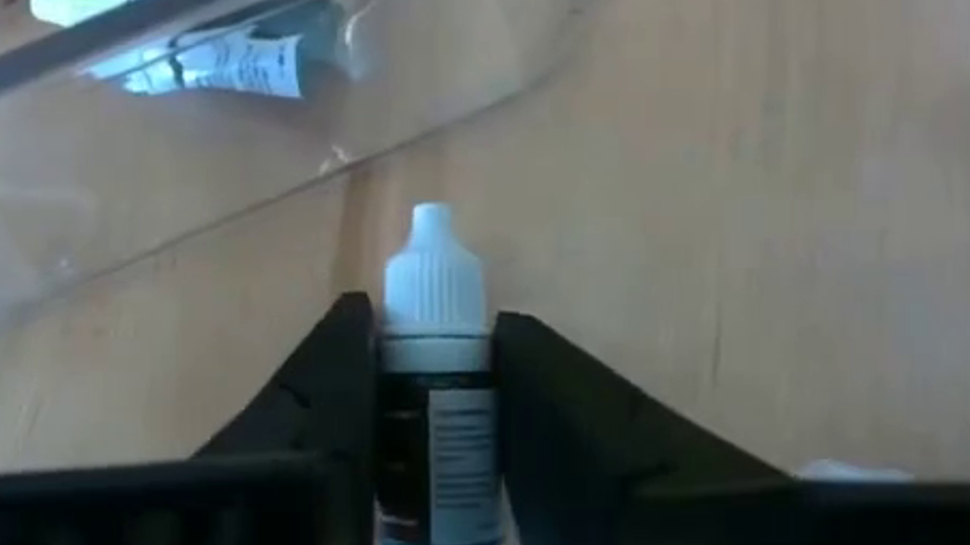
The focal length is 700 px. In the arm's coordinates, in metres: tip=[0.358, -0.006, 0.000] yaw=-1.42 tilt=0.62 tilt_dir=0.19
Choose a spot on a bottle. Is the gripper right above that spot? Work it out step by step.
Bottle: pixel (434, 445)
Where the gripper would land: (452, 335)
Error right in the picture ≈ -0.003 m
Error up in the picture ≈ -0.016 m
Picture right, in the arm's axes = (cos(yaw), sin(yaw)) = (cos(-1.42), sin(-1.42)) = (0.150, -0.989)
Picture up, in the arm's axes = (-sin(yaw), cos(yaw)) = (0.989, 0.150)
Move = error right × picture right + error up × picture up = -0.003 × (0.150, -0.989) + (-0.016) × (0.989, 0.150) = (-0.016, 0.001) m
Target = tip + move = (0.358, -0.006) + (-0.016, 0.001) = (0.342, -0.005) m
Distance to move = √((-0.016)² + 0.001²) = 0.016 m
Lined up (within 0.02 m)? 0.016 < 0.02, so yes
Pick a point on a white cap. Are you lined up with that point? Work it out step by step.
White cap: pixel (434, 288)
Where the gripper would land: (452, 335)
Error right in the picture ≈ -0.003 m
Error up in the picture ≈ 0.005 m
Picture right, in the arm's axes = (cos(yaw), sin(yaw)) = (cos(-1.42), sin(-1.42)) = (0.150, -0.989)
Picture up, in the arm's axes = (-sin(yaw), cos(yaw)) = (0.989, 0.150)
Move = error right × picture right + error up × picture up = -0.003 × (0.150, -0.989) + 0.005 × (0.989, 0.150) = (0.004, 0.004) m
Target = tip + move = (0.358, -0.006) + (0.004, 0.004) = (0.362, -0.002) m
Distance to move = √(0.004² + 0.004²) = 0.006 m
Lined up (within 0.02 m)? 0.006 < 0.02, so yes
